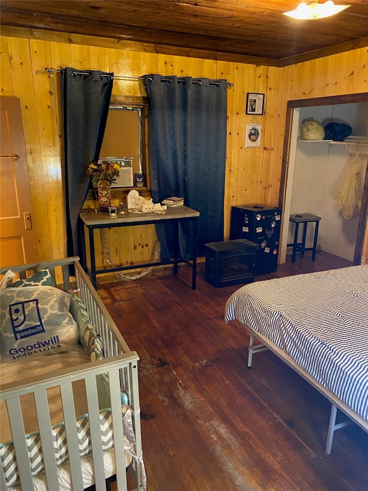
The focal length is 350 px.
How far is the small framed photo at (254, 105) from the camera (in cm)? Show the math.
Edges: (255, 92), (255, 115)
True size ≈ 28.2 cm
Size in pixels = 115 - 92 = 23 px
Depth = focal length * true size / size in pixels = 350 * 28.2 / 23 = 429.1 cm
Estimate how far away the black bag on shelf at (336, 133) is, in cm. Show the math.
Edges: (324, 131), (352, 131)
True size ≈ 36.4 cm
Size in pixels = 352 - 324 = 28 px
Depth = focal length * true size / size in pixels = 350 * 36.4 / 28 = 455.0 cm
